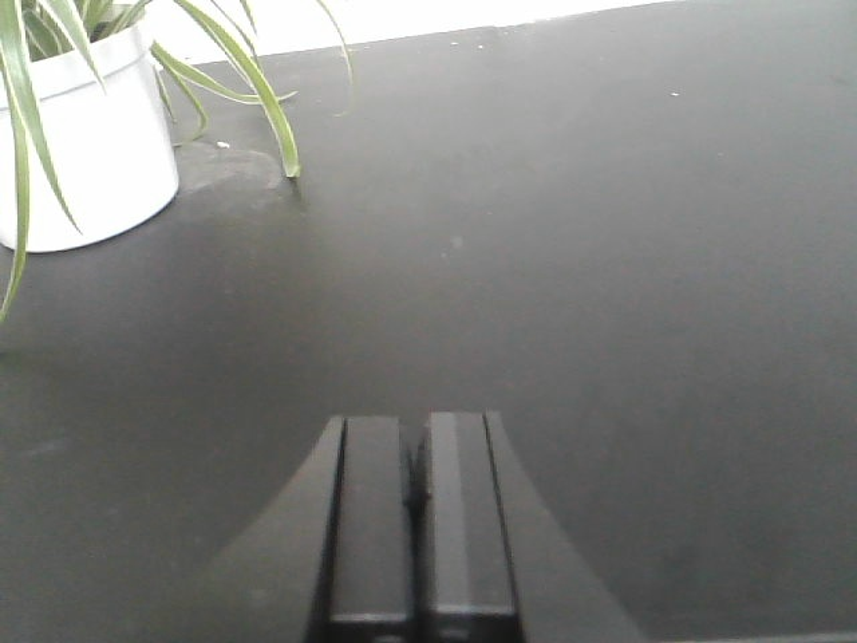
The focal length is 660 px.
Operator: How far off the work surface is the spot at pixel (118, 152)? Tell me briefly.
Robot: Its height is 60mm.
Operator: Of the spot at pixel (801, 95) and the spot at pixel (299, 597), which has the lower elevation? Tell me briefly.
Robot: It's the spot at pixel (801, 95).
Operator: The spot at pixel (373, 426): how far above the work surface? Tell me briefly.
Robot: Its height is 139mm.
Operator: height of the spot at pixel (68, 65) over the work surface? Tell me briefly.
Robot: It's 127mm up.
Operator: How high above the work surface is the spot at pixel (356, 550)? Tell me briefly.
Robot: Its height is 145mm.
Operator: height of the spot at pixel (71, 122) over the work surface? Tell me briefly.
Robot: Its height is 91mm.
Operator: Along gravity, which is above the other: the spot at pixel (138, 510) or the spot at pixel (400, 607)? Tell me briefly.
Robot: The spot at pixel (400, 607) is higher.
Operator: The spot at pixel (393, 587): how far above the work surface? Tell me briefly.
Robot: It's 147mm up.
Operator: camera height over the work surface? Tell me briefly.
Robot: The camera is at 223mm.
